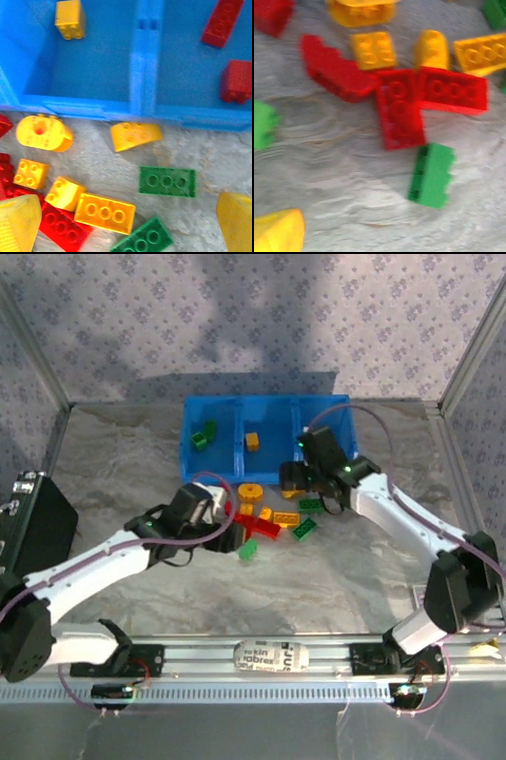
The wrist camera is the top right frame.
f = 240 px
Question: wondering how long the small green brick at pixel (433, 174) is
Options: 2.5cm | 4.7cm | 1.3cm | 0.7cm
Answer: 4.7cm

